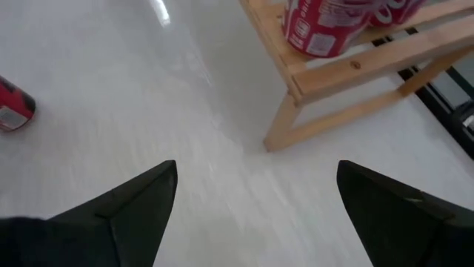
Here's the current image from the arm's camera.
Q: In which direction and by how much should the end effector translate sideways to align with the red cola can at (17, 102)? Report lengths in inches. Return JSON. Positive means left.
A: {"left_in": 12}
